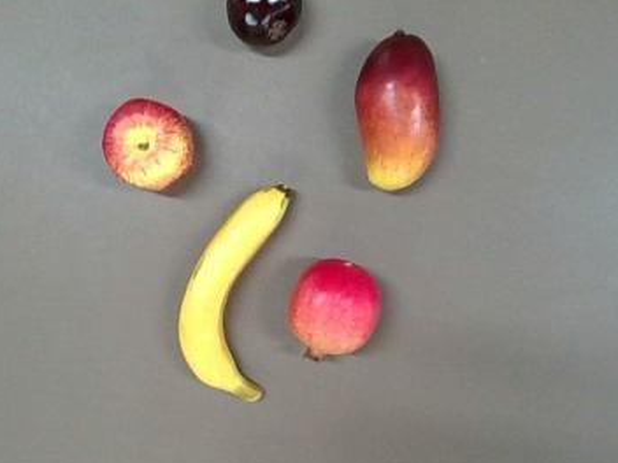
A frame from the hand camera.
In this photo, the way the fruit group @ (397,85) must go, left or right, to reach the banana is left.
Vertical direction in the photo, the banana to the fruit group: up.
